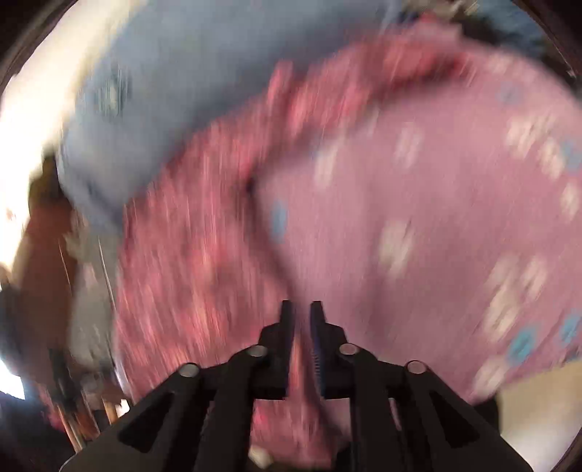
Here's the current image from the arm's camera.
**For this image, determine the depth of the red floral garment at [189, 254].**
Around 26.4 centimeters

**For this image, determine the depth of the blue sheet at [164, 91].**
Around 34.0 centimeters

**For this image, determine the depth of the surface at [244, 158].**
Around 24.4 centimeters

**For this image, determine the depth of the lilac garment at [437, 218].**
Around 12.6 centimeters

**For this image, determine the depth of the surface at [206, 92].**
Around 36.6 centimeters

**For this image, determine the depth of the surface at [467, 177].**
Around 11.6 centimeters

**How much extra distance from the camera does the surface at [111, 240] have compared with the surface at [475, 255]?**
Around 47.9 centimeters

